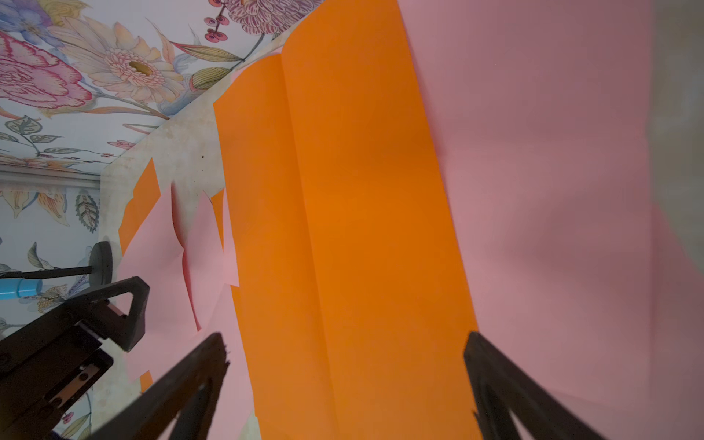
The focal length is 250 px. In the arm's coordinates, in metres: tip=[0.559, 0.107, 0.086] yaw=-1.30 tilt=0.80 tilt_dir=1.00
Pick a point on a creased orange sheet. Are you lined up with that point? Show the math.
Creased orange sheet: at (353, 304)
Where the gripper would land if lowered vertically: (404, 313)
Offset right in the picture ~ -0.037 m
Offset up in the picture ~ -0.001 m
Picture right, in the arm's axes = (cos(yaw), sin(yaw)) = (cos(-1.30), sin(-1.30)) = (0.267, -0.964)
Picture up, in the arm's axes = (-sin(yaw), cos(yaw)) = (0.964, 0.267)
Move = offset right * picture right + offset up * picture up = -0.037 * (0.267, -0.964) + (-0.001) * (0.964, 0.267) = (-0.011, 0.035) m
Goal = tip + move = (0.559, 0.107) + (-0.011, 0.035) = (0.548, 0.142) m
Distance to move = sqrt((-0.011)**2 + 0.035**2) = 0.037 m
Lined up (within 0.02 m)? 0.037 >= 0.02, so no
